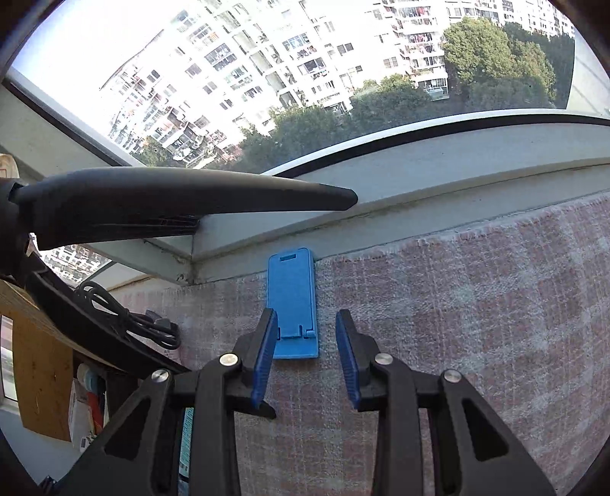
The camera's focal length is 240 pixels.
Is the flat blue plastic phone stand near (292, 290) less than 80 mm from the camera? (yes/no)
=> no
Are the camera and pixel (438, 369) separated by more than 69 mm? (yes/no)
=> yes
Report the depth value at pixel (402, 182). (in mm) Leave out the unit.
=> 138
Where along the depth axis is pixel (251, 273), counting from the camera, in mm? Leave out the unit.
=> 185
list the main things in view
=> gripper jaws, flat blue plastic item, plaid cloth, black cable, window, apartment buildings, trees
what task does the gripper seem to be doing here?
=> It looks like it's about to pick up, or has just put down, the flat blue plastic item between its jaws.
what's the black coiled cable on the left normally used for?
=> carrying power or data
